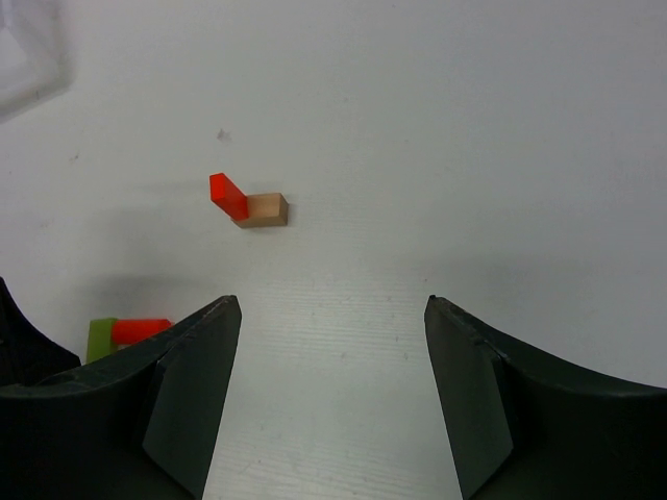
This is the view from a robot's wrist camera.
If someone behind the camera can't find the lime-green block located at (100, 346), should I say check to the right or left of the red block located at (227, 197)? Answer in JSON. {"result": "left"}
Which side of the image has the lime-green block located at (100, 346) in it, left or right? Answer in JSON. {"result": "left"}
Picture a shutter sliding down over the image from the top. Which gets covered first: the lime-green block located at (100, 346) or the red block located at (227, 197)? Answer in JSON. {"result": "the red block"}
